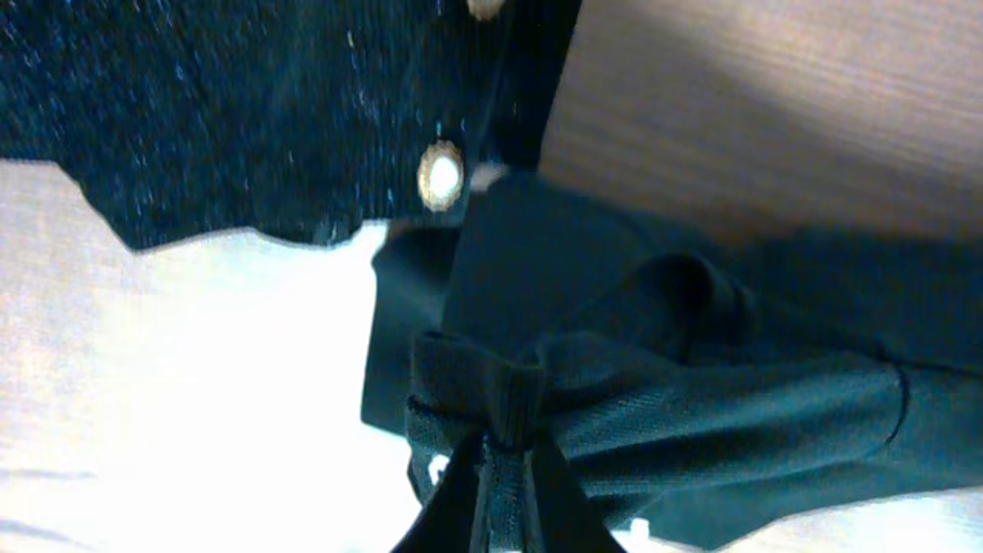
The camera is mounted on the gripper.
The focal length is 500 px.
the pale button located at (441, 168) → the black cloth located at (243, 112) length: 8.2 cm
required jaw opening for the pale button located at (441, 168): 1.7 cm
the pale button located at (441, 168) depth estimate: 18.4 cm
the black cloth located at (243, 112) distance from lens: 19.2 cm
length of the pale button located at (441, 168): 2.5 cm
